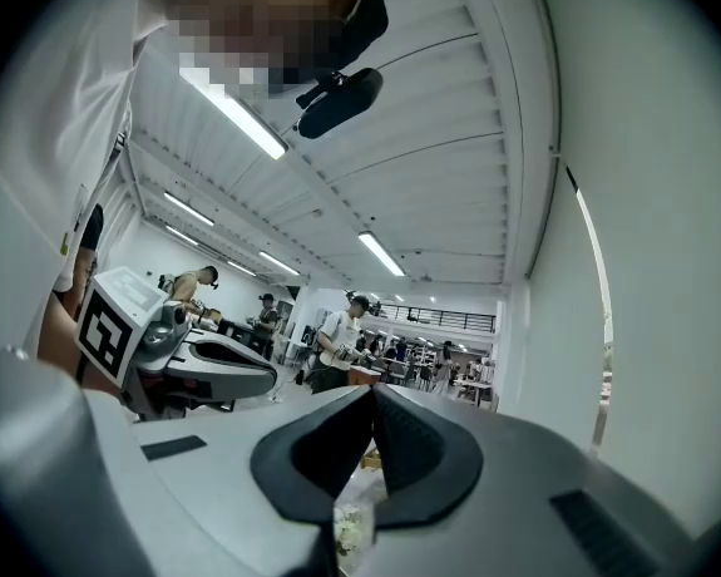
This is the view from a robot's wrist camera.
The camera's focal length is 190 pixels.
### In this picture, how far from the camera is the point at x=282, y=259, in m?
About 5.00 meters

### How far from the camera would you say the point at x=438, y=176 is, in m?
About 1.64 meters

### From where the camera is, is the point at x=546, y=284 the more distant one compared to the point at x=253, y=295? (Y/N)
N

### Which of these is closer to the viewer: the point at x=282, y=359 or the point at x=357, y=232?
The point at x=357, y=232

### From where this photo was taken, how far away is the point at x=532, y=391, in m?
About 1.16 meters

